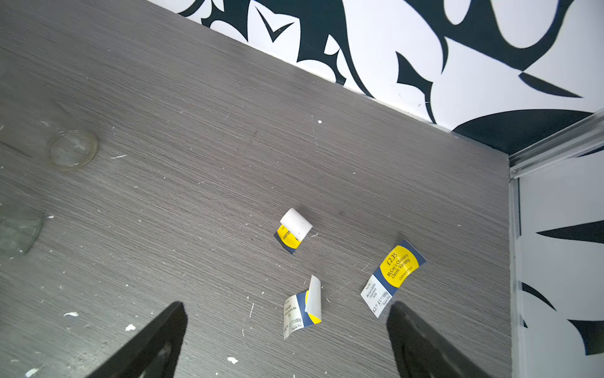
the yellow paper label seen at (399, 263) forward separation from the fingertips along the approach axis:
18.8 centimeters
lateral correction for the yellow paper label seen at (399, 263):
Right
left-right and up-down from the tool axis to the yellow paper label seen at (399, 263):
16.8 centimeters to the right and 15.5 centimeters down
